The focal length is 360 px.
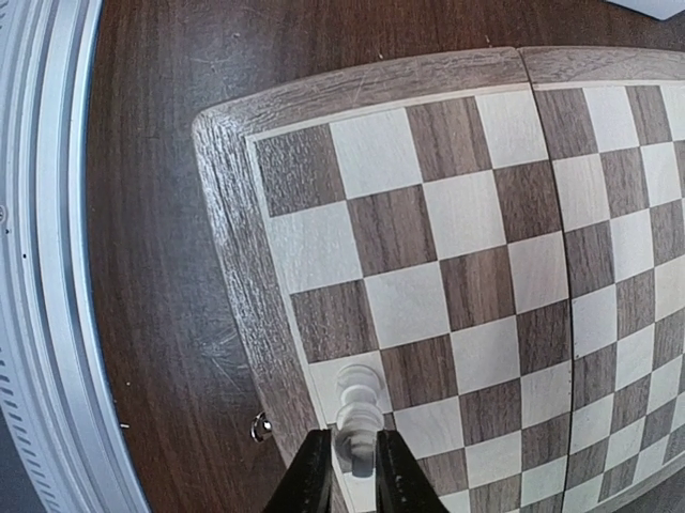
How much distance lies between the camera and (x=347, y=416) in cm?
11.1

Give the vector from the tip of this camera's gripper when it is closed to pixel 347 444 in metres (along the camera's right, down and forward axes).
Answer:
(-0.002, -0.001, 0.001)

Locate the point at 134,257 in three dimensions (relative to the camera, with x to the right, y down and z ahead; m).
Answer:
(-0.109, 0.002, 0.163)

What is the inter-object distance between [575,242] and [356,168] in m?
0.099

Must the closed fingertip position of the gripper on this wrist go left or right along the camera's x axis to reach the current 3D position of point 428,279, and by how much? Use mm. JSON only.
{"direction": "right", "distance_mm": 30}

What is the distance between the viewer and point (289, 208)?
13.6 centimetres

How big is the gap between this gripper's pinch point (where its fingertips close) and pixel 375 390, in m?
0.048

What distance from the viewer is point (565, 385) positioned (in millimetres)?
145

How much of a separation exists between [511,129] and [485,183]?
0.085 ft

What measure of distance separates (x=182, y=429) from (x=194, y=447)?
0.013 metres

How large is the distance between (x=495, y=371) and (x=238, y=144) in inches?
5.61

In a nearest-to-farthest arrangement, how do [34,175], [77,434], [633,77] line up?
[633,77], [34,175], [77,434]

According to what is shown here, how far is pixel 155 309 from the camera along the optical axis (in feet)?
0.546

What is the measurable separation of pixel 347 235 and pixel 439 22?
0.382ft

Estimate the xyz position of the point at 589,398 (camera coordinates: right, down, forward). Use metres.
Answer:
(0.122, 0.073, 0.146)

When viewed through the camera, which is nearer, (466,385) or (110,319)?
(466,385)

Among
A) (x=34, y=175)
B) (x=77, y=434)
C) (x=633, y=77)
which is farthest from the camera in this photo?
(x=77, y=434)

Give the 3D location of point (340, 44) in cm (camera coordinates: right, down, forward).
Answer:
(-0.3, -9.8, 15.2)

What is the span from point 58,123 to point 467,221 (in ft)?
0.729

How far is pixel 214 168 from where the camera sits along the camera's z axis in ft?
0.442

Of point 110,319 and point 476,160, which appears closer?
point 476,160

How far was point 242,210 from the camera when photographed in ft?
0.448

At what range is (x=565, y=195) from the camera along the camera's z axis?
13.5cm

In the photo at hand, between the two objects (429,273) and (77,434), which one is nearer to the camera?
(429,273)

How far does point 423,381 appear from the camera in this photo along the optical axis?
0.145 metres

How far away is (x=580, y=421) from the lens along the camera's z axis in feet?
0.484

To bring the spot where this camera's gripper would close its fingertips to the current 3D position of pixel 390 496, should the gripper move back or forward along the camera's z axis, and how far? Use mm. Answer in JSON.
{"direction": "back", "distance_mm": 28}
